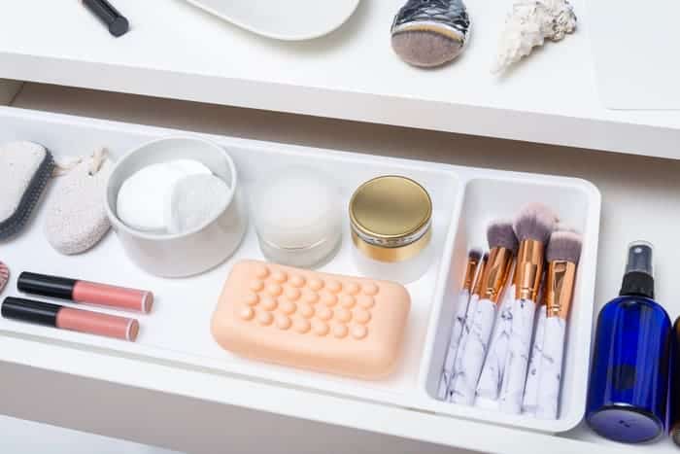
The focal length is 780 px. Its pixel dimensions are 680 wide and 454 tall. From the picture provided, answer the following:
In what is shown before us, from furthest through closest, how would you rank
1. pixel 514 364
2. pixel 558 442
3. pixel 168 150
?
1. pixel 168 150
2. pixel 514 364
3. pixel 558 442

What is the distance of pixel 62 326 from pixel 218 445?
144 millimetres

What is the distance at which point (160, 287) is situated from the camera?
24.1 inches

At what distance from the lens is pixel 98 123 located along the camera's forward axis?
26.3 inches

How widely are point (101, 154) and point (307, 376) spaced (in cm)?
29

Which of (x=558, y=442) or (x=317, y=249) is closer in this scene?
(x=558, y=442)

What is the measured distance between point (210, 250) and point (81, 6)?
0.83 ft

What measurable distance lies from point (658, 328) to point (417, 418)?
0.17 m

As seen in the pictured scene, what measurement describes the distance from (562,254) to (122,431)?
1.13ft

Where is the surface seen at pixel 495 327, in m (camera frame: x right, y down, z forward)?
(0.11, 0.07, 0.57)

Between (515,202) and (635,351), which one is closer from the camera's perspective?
(635,351)

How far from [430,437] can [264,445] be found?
0.13 m

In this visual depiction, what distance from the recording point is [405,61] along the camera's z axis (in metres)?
0.60

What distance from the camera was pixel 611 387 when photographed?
48 centimetres

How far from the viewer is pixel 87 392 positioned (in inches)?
20.3

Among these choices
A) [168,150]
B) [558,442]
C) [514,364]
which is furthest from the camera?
[168,150]

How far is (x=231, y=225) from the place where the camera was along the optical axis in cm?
60

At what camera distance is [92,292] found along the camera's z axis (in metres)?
0.58

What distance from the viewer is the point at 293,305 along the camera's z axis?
0.54 m

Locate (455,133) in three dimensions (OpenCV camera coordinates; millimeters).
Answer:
(106, -86, 720)

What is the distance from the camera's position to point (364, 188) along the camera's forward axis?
58cm

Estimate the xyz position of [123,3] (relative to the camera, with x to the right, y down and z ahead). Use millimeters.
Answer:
(-184, -191, 667)

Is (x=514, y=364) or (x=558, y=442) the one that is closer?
(x=558, y=442)
